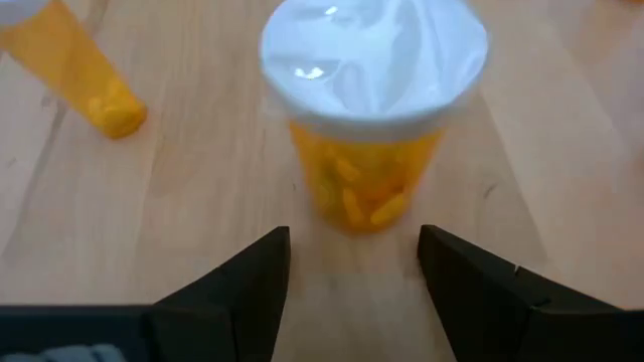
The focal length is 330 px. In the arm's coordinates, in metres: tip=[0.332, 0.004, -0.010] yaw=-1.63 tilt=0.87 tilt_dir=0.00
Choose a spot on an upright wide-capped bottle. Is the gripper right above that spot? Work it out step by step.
Upright wide-capped bottle: at (370, 111)
Going straight down, the gripper lands at: (355, 238)
Offset right in the picture ≈ 0.002 m
Offset up in the picture ≈ 0.003 m
Picture right, in the arm's axes = (cos(yaw), sin(yaw)) = (cos(-1.63), sin(-1.63)) = (-0.059, -0.998)
Picture up, in the arm's axes = (-sin(yaw), cos(yaw)) = (0.998, -0.059)
Move = offset right * picture right + offset up * picture up = 0.002 * (-0.059, -0.998) + 0.003 * (0.998, -0.059) = (0.003, -0.002) m
New position = tip + move = (0.332, 0.004) + (0.003, -0.002) = (0.335, 0.002) m
Length of the move = sqrt(0.003^2 + (-0.002)^2) = 0.004 m
Lined up (within 0.02 m)? 0.004 < 0.02, so yes
